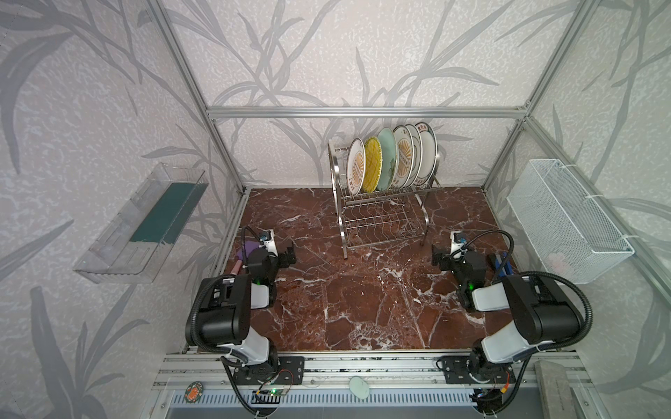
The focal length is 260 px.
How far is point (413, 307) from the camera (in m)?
0.877
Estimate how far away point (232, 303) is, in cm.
48.0
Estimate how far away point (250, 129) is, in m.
1.041
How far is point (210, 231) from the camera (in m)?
1.033
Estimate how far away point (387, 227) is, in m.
1.091
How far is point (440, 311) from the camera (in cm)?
86.6
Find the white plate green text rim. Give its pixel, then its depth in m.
(429, 159), 0.795 m
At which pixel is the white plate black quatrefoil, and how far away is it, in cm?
(414, 131), 75.3 cm
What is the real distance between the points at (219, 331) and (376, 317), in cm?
53.0
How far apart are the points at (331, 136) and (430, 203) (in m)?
0.541
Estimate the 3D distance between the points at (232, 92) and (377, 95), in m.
0.522
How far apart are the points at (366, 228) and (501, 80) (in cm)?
71.8
